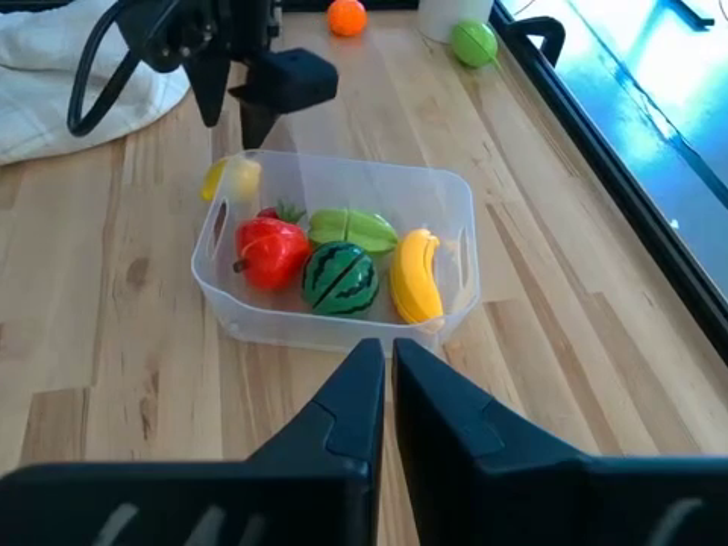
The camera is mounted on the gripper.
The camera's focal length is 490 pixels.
<question>what depth is the tupperware at (449, 197) at</question>
<answer>42.8 centimeters</answer>
<question>what depth is the red pepper at (269, 247) at</question>
<answer>38.2 centimeters</answer>
<question>what depth is the banana at (417, 276) at</question>
<answer>39.2 centimeters</answer>
<question>what depth is the watermelon at (343, 279) at</question>
<answer>37.6 centimeters</answer>
<question>what depth is point (701, 208) at</question>
<answer>215.3 centimeters</answer>
<question>what depth is point (607, 354) at</question>
<answer>41.5 centimeters</answer>
<question>Along the viewing direction, how far away is point (313, 187)?</question>
<answer>44.2 centimeters</answer>
<question>Guess how far point (398, 520) is from the lens.</question>
<answer>31.9 centimeters</answer>
